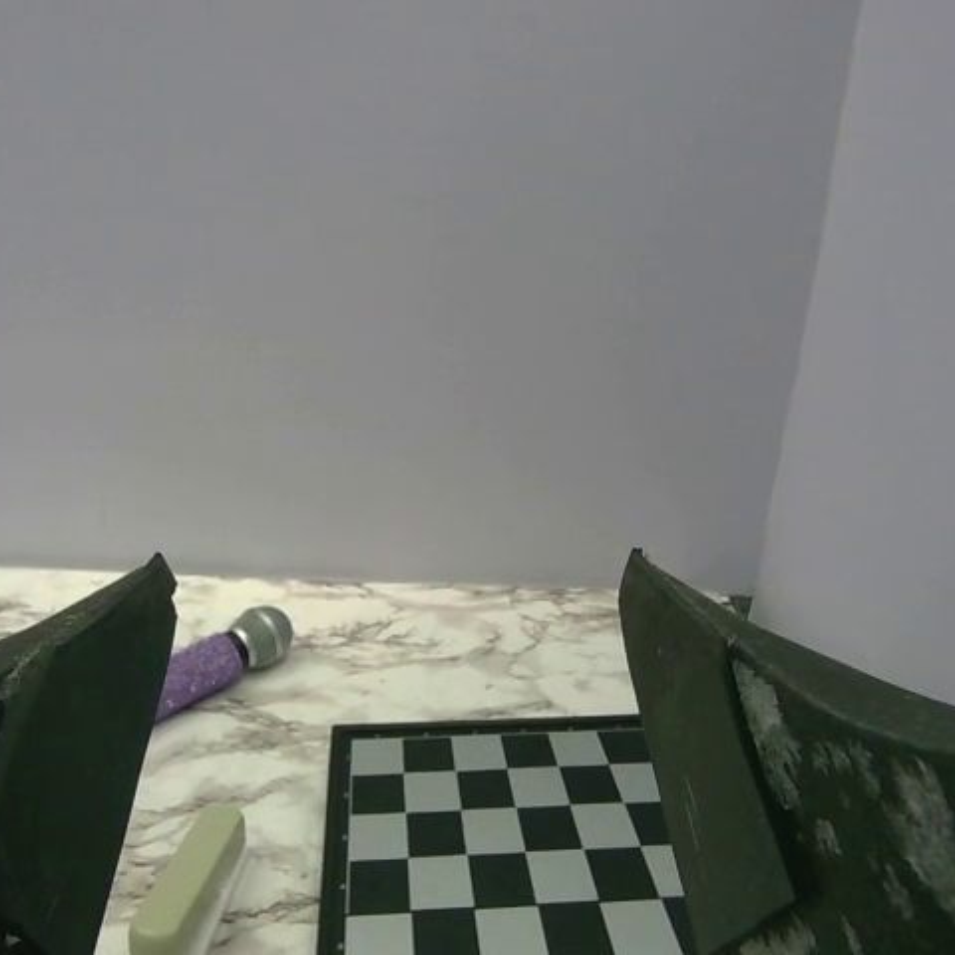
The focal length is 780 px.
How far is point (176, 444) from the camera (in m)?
0.775
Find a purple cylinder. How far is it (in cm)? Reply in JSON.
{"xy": [203, 667], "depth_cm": 61.8}
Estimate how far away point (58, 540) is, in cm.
82.2
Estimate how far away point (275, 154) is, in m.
0.664
